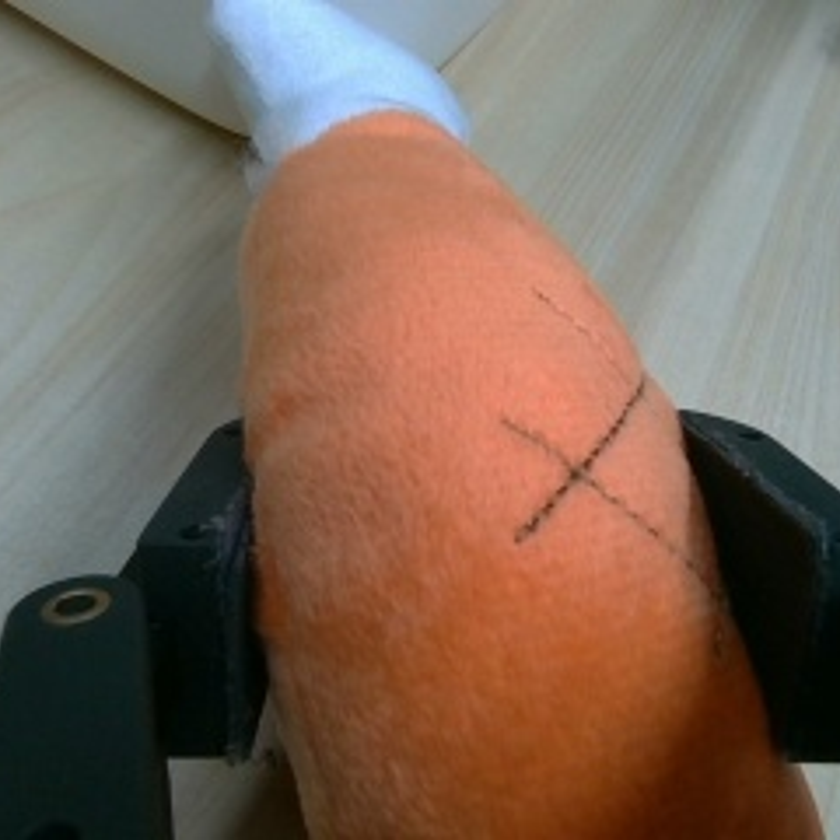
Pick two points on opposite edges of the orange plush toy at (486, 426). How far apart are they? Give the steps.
Physical span ≈ 4.6 cm
Endpoints: (258, 489), (650, 381)
Apparent span = √((650 − 258)² + (489 − 381)²) = 407 px
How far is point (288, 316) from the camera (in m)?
0.09
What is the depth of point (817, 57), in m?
0.26
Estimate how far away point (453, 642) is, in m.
0.07
